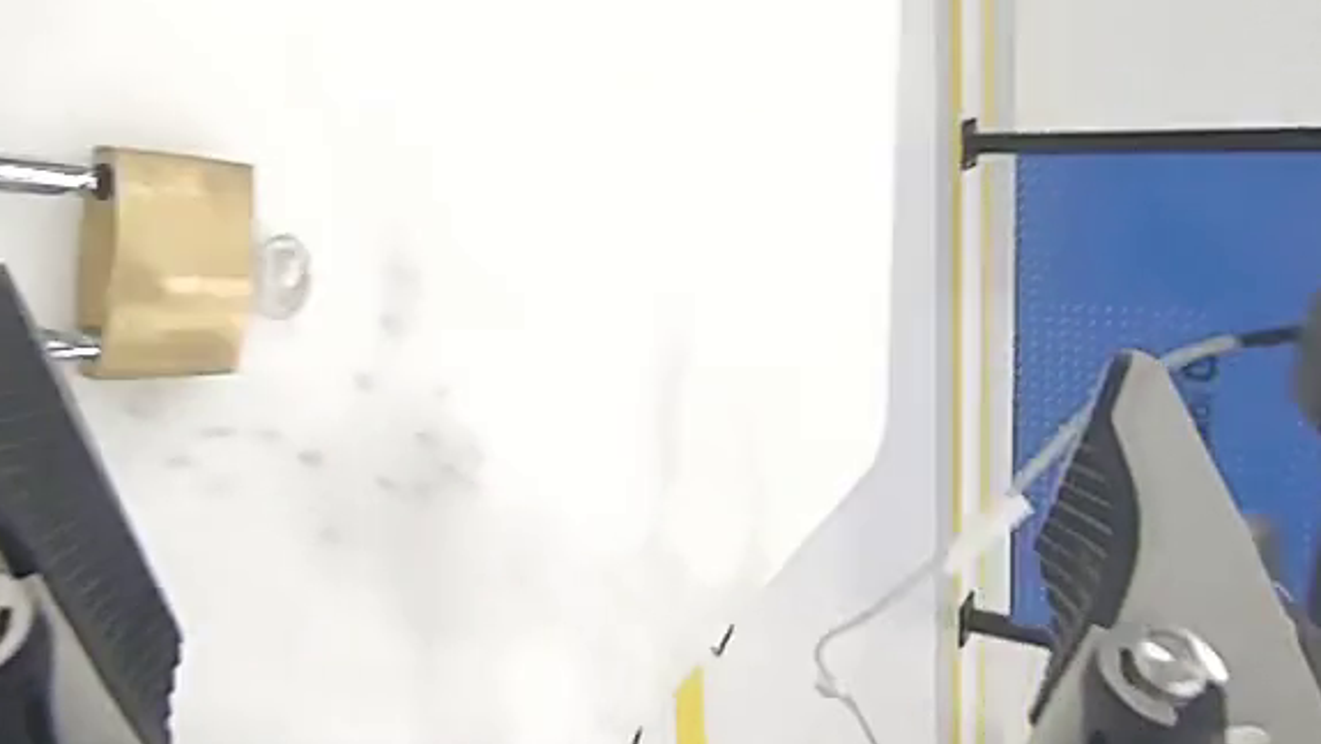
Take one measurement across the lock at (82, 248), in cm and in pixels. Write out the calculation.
Real size ≈ 3.9 cm
Endpoints: (82, 166), (82, 369)
Apparent size = 369 - 166 = 203 px
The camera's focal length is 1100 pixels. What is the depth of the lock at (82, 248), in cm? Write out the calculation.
Depth = focal length × real size / apparent size = 1100 × 3.9 / 203 = 21.1 cm
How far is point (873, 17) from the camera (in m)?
0.57
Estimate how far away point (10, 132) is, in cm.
19.6
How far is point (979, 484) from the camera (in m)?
3.34
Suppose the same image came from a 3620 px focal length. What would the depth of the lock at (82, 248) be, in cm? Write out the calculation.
Depth = focal length × real size / apparent size = 3620 × 3.9 / 203 = 69.5 cm
